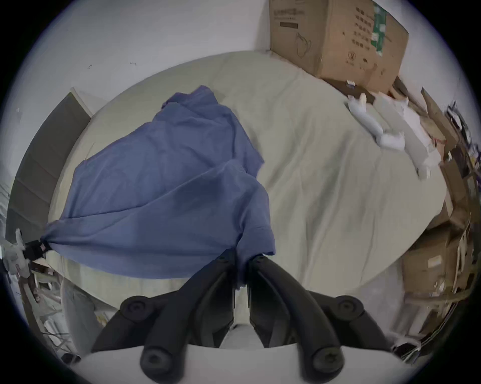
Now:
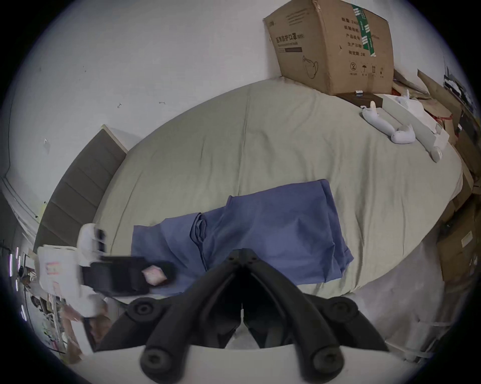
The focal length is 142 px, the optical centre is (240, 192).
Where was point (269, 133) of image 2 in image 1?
[228, 105]
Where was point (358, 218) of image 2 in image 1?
[309, 230]
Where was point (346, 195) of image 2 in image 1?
[301, 197]
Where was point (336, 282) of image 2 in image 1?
hidden
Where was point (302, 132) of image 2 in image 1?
[267, 108]
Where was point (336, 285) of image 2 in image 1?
hidden
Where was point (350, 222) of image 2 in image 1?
[297, 233]
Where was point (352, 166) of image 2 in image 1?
[318, 161]
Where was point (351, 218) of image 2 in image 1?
[299, 229]
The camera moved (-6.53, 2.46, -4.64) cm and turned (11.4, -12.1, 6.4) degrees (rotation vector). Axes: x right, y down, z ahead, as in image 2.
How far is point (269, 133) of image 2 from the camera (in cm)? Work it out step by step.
In image 1: (228, 105)
Lens distortion: too large to triangulate
Depth ~ 37.6 cm
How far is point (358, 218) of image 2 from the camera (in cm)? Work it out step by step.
In image 1: (309, 230)
Lens distortion: too large to triangulate
Depth ~ 18.1 cm
